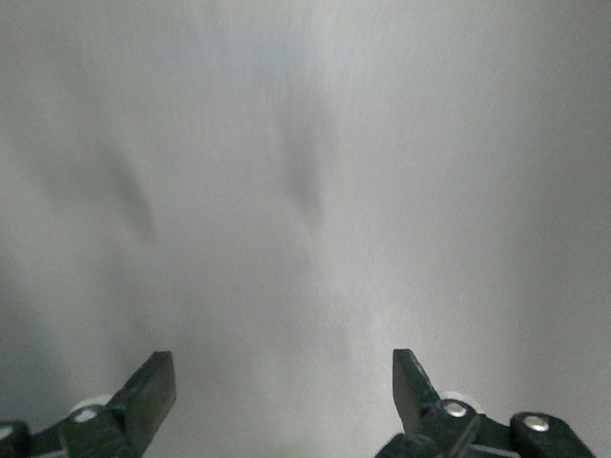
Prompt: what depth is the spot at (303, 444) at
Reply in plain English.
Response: The estimated depth of the spot at (303, 444) from the camera is 25.2 centimetres.

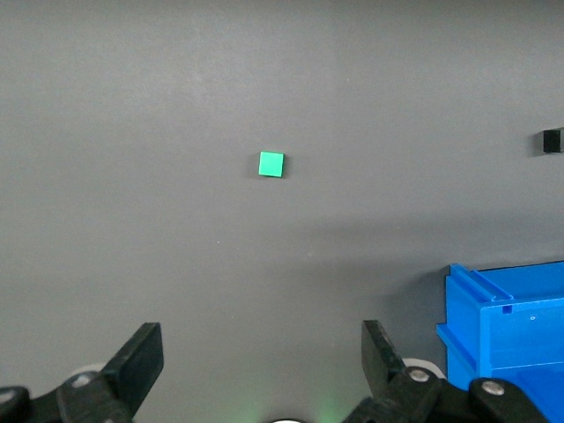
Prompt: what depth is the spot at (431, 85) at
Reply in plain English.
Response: The estimated depth of the spot at (431, 85) from the camera is 52.9 centimetres.

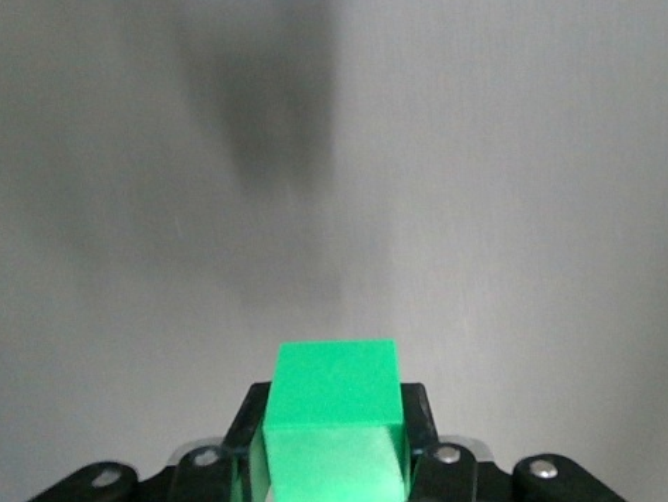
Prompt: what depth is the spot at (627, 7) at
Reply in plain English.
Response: The estimated depth of the spot at (627, 7) from the camera is 18.0 centimetres.

